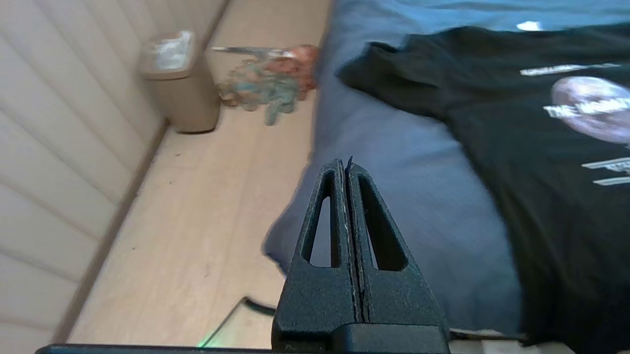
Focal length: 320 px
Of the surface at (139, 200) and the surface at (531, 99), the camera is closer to the surface at (531, 99).
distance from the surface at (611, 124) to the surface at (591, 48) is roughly 16.2cm
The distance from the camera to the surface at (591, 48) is 51.7cm.
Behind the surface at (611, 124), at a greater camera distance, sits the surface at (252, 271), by 55.5cm.
